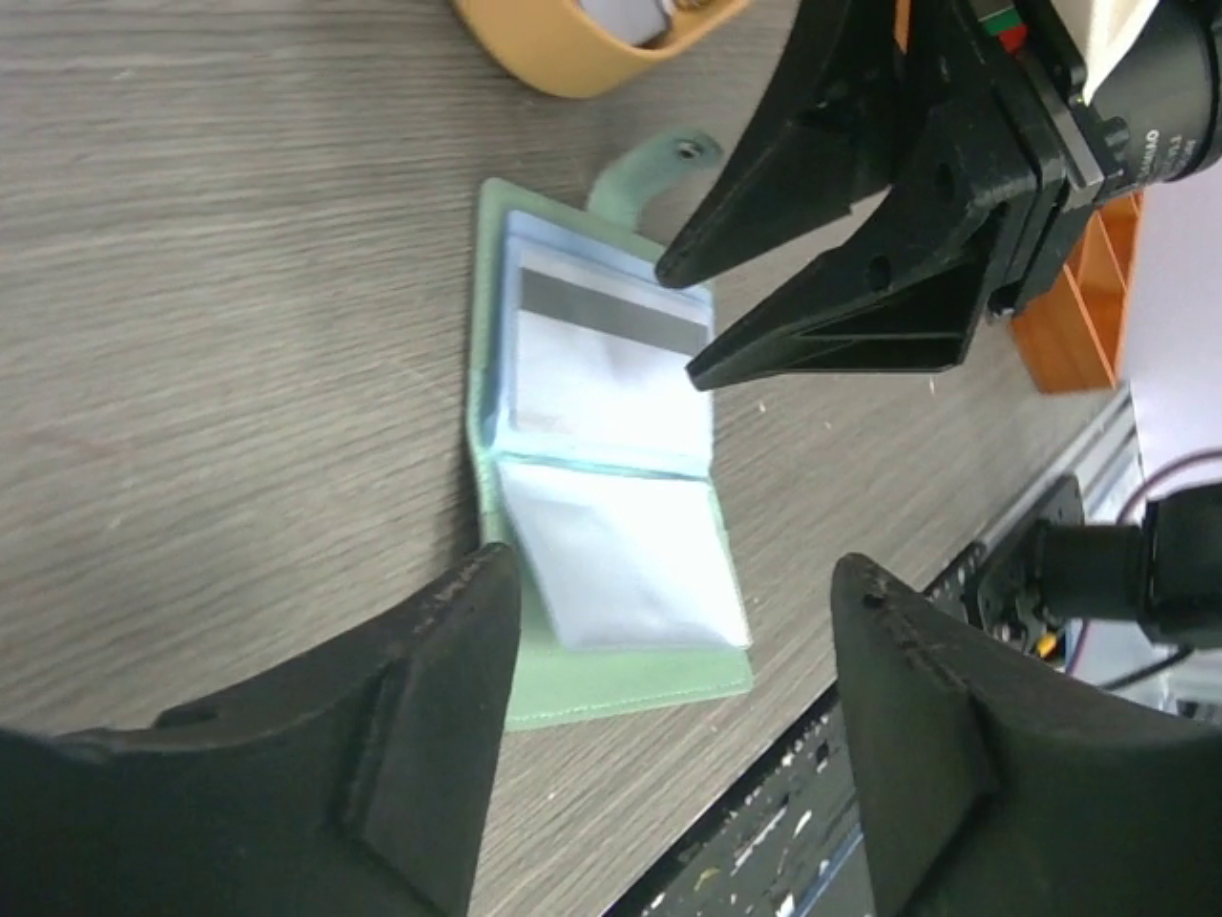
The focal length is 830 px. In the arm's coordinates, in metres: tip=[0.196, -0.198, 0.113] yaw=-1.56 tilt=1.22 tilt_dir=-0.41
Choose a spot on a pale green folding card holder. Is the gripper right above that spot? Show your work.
Pale green folding card holder: pixel (575, 686)
Spot straight below the gripper: (391, 571)
Offset right in the image ≈ 0.049 m
Offset up in the image ≈ -0.033 m
Image right, in the arm's axes = (cos(yaw), sin(yaw)) = (cos(-1.56), sin(-1.56)) = (0.011, -1.000)
Image up, in the arm's axes = (-sin(yaw), cos(yaw)) = (1.000, 0.011)
Move = offset right * image right + offset up * image up = 0.049 * (0.011, -1.000) + (-0.033) * (1.000, 0.011) = (-0.032, -0.049) m
Goal = tip + move = (0.196, -0.198) + (-0.032, -0.049) = (0.164, -0.247) m
Distance to move = sqrt((-0.032)^2 + (-0.049)^2) = 0.059 m
Lined up (within 0.02 m)? 0.059 >= 0.02, so no
